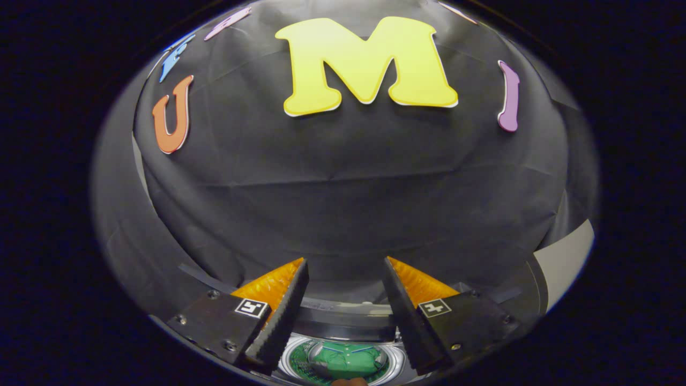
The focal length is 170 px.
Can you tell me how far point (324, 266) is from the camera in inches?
23.76

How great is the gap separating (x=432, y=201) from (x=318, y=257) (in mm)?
428

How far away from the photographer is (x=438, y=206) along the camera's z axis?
1.372 ft

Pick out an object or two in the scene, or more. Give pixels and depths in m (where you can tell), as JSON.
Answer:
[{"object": "black cloth wall", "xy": [343, 203], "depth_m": 0.424}, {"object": "round metal drum", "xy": [395, 357]}, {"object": "green garment", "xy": [348, 358]}, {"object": "pale panel", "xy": [565, 263]}, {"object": "washing machine", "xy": [348, 321]}]

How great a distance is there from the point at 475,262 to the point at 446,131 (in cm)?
69.5

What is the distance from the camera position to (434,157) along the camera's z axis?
1.116 feet

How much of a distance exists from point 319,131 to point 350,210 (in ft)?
0.759

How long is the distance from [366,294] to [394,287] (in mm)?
760

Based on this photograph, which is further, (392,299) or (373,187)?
(373,187)

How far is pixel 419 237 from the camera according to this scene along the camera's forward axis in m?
0.487

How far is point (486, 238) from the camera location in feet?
1.587

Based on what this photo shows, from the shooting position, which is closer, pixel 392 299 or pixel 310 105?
pixel 392 299

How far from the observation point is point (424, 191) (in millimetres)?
392

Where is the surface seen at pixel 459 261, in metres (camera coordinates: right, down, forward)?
(0.469, 0.318, 0.561)

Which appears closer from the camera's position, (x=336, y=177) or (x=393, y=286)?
(x=393, y=286)

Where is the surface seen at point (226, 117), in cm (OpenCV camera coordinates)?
(-29.8, -22.2, 30.0)

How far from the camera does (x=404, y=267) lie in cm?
12.8

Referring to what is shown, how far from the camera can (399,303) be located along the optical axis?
0.290 feet
